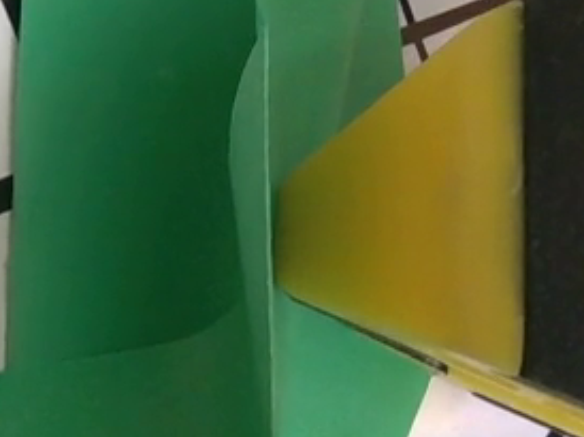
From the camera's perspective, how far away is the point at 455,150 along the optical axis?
8.4 cm

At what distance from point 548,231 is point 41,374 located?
0.06 metres

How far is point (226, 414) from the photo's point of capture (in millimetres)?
120

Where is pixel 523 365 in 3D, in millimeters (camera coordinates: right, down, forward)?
(20, 13, 75)

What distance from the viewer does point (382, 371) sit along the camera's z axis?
0.15 metres

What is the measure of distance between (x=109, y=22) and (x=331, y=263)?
0.05 m

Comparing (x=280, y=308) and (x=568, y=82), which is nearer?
(x=568, y=82)

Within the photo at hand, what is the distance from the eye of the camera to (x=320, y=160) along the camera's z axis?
0.341ft

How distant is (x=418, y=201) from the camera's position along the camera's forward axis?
8.7 cm

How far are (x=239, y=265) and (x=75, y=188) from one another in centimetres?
3.1

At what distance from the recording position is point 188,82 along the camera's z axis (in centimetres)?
13.1

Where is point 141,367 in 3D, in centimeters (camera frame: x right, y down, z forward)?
(-2.0, 2.0, 11.3)

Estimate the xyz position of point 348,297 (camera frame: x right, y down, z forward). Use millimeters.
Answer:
(6, 9, 95)

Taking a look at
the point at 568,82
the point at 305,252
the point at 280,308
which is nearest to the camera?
the point at 568,82

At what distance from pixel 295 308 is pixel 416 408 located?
3.8 cm

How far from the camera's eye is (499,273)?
0.255ft

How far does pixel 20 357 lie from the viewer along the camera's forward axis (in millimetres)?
100

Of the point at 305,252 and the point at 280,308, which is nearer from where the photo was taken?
the point at 305,252

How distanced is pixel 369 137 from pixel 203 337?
0.140ft

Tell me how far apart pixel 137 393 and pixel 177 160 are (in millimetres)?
36

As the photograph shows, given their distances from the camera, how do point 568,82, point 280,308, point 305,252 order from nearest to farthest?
point 568,82 → point 305,252 → point 280,308

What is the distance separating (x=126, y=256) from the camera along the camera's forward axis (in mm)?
116

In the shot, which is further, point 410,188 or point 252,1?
point 252,1
